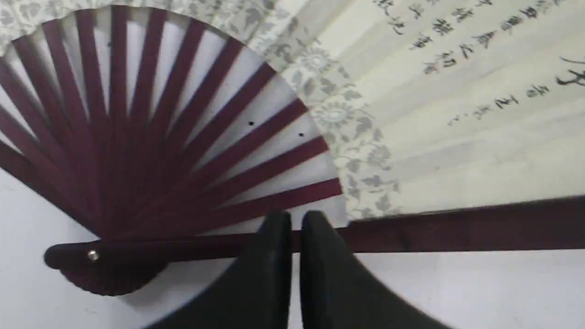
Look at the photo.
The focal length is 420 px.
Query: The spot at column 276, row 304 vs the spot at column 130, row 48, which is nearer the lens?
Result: The spot at column 276, row 304
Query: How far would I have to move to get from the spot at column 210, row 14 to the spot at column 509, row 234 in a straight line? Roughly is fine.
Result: 16 cm
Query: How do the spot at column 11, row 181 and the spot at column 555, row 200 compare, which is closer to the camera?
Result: The spot at column 555, row 200
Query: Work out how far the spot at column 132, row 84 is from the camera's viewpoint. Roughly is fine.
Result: 19 cm
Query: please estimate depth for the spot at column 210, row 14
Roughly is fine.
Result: 18 cm
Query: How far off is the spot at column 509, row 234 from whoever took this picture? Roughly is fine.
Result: 17 cm
